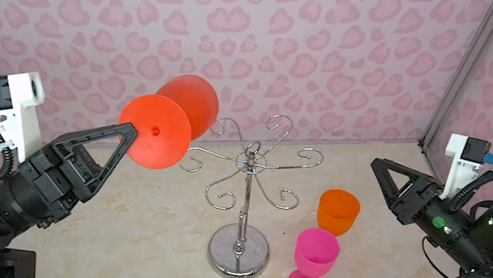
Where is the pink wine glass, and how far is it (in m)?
(316, 251), 0.876 m
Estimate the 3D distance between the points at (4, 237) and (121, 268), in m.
0.564
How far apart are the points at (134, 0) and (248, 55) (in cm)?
30.0
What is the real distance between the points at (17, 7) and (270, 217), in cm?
76.9
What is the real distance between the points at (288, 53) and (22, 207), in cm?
81.7
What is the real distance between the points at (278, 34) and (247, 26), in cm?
7.7
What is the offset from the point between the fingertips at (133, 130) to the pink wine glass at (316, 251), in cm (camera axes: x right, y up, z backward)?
30.5, -20.0, -44.8
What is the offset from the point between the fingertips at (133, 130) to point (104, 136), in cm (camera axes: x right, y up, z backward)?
-2.8, -0.7, 0.7
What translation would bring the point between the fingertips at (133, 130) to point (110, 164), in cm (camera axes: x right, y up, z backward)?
-2.4, -3.4, 0.2
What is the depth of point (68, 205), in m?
0.407
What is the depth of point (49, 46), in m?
1.024
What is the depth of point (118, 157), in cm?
42.8
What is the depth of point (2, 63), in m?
1.054
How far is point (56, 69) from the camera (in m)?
1.069
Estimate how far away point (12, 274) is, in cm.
43.5
